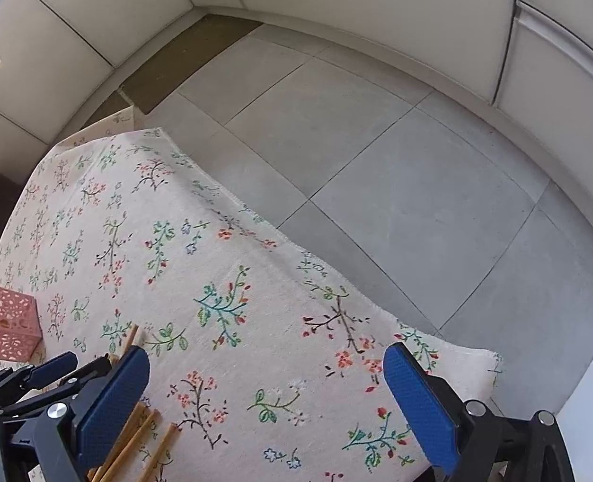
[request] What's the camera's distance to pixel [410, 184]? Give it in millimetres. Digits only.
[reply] 459
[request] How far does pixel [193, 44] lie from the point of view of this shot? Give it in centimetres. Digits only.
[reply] 83.7
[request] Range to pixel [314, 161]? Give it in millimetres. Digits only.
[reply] 524
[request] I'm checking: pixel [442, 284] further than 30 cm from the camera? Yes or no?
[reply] yes
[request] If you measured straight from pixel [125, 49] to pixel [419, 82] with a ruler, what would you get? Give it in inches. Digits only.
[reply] 40.1
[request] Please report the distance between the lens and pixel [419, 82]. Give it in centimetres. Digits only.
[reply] 52.5
